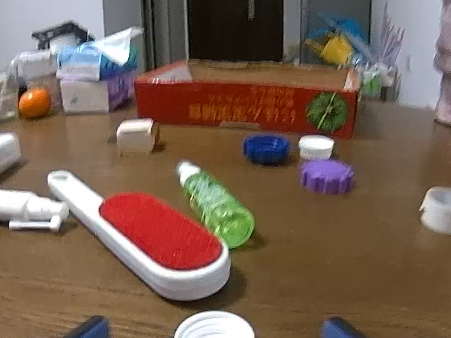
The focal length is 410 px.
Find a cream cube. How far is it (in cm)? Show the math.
Pixel: (137, 136)
Edges: (116, 136), (158, 136)
Apparent span = 158 − 116 = 42 px
True span ≈ 5.2 cm
Depth = focal length × true span ÷ apparent span = 410 × 5.2 ÷ 42 = 50.8 cm
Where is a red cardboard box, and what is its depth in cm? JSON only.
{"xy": [245, 102], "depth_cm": 54.3}
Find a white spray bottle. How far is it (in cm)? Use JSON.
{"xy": [20, 206], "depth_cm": 32.7}
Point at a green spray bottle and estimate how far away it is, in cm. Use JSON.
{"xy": [218, 202], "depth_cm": 30.6}
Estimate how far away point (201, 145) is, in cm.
51.1
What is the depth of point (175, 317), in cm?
24.1
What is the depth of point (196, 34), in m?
4.57
